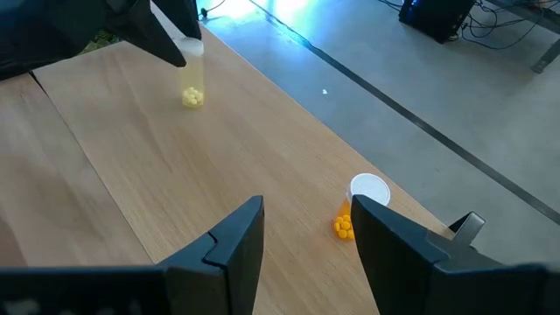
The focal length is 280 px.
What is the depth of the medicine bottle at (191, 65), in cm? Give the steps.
Actual span ≈ 6.7 cm
Opposite edges: (189, 38), (195, 108)
Apparent span = √((195 - 189)² + (108 - 38)²) = 70 px
Depth = focal length × actual span / apparent span = 280 × 6.7 / 70 = 26.8 cm
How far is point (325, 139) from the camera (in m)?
0.282
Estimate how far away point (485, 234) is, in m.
1.299
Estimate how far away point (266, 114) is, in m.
0.293
